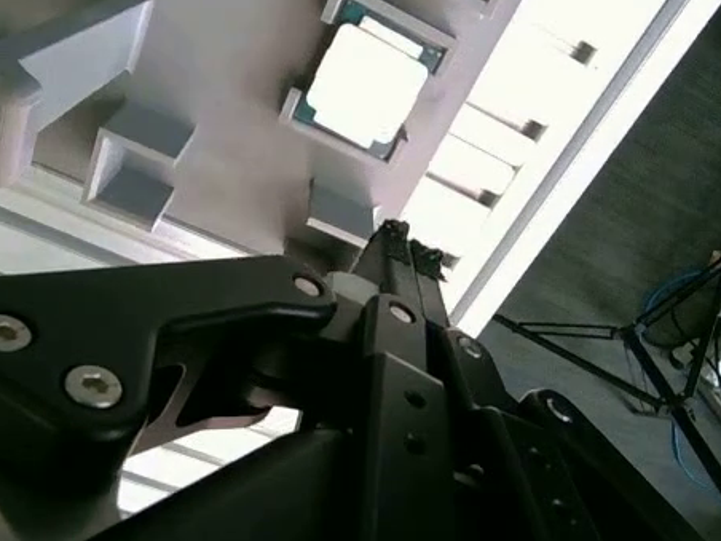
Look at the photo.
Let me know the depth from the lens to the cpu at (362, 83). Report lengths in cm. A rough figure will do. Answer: 28 cm
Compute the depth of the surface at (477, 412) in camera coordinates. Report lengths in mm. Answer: 102 mm
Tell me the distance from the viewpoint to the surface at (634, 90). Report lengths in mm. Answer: 301 mm
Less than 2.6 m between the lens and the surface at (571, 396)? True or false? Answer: true
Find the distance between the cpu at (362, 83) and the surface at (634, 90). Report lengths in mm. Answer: 129 mm
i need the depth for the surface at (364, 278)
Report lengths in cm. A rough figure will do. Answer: 14 cm
